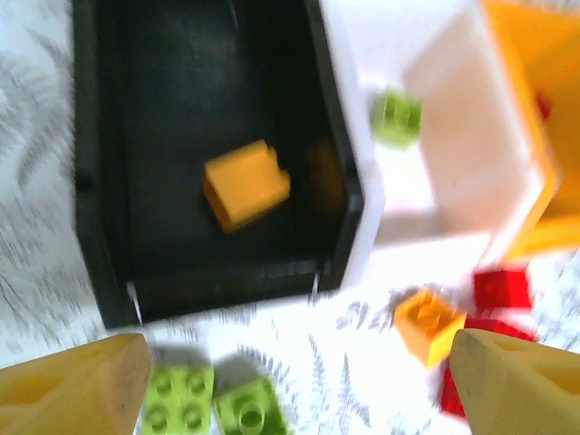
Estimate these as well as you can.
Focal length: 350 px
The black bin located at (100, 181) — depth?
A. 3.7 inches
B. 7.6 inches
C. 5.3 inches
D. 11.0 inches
C
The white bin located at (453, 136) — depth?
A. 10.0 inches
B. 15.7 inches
A
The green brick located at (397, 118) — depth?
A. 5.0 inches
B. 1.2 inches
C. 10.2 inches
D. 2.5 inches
C
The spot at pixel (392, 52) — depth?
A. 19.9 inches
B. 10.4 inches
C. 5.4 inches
B
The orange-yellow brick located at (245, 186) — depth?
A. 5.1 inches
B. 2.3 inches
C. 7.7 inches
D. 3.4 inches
C
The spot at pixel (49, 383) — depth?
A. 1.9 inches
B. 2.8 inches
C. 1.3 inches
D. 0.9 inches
B
